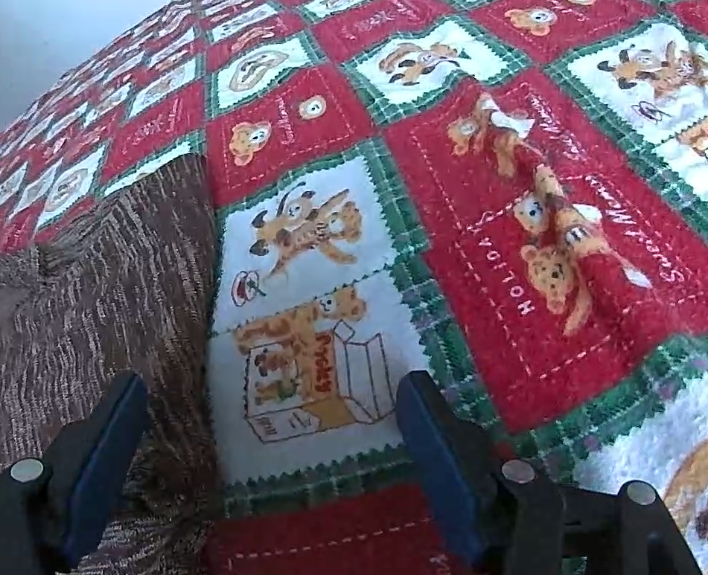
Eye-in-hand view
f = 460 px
Prompt: Tell me the distance from the viewpoint to the spot at pixel (142, 547).
1. 60 millimeters
2. 106 millimeters
Response: 2

Prompt: Where along the depth axis is the spot at pixel (450, 65), counting from the camera?
1. 216 millimeters
2. 104 millimeters
3. 51 millimeters
Response: 1

Prompt: Now find how far the spot at pixel (394, 410) is from the spot at pixel (142, 547).
1. 83 millimeters
2. 42 millimeters
Response: 1

Prompt: Which has the larger depth value, the spot at pixel (105, 181) or the spot at pixel (394, 410)?
1. the spot at pixel (394, 410)
2. the spot at pixel (105, 181)
Response: 2

Prompt: What's the distance to the spot at pixel (260, 482) from the camera position?
1. 257 millimeters
2. 60 millimeters
3. 125 millimeters
Response: 3

Prompt: what is distance of the spot at pixel (343, 94) to the camera
1. 165 millimeters
2. 241 millimeters
Response: 2

